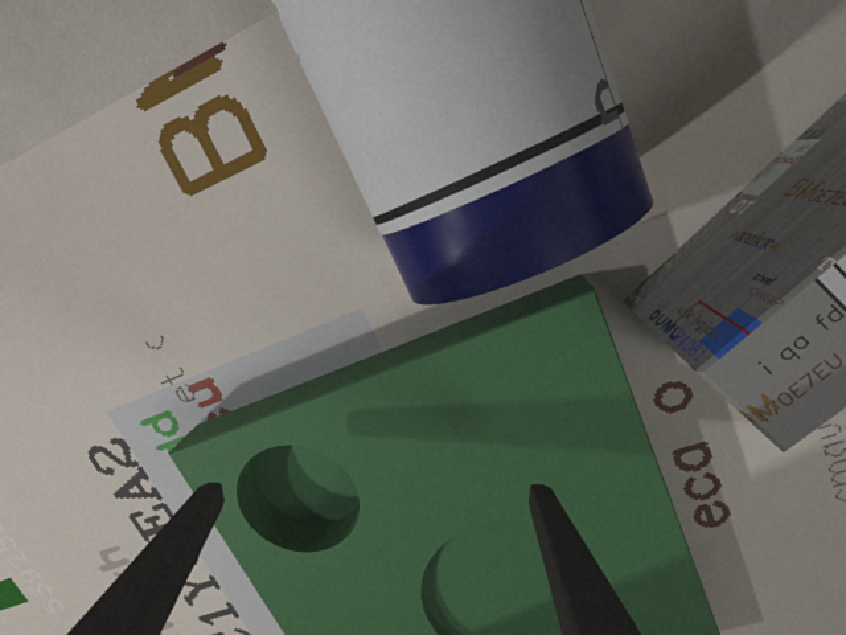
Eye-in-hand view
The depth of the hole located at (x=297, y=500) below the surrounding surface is 1.3 cm.
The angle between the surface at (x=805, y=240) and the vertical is 0°.
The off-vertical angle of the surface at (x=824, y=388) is 90°.
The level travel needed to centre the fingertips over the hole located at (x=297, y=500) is 3.5 cm.
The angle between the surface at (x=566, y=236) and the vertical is 77°.
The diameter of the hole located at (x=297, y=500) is 3.6 cm.
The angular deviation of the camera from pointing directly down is 18°.
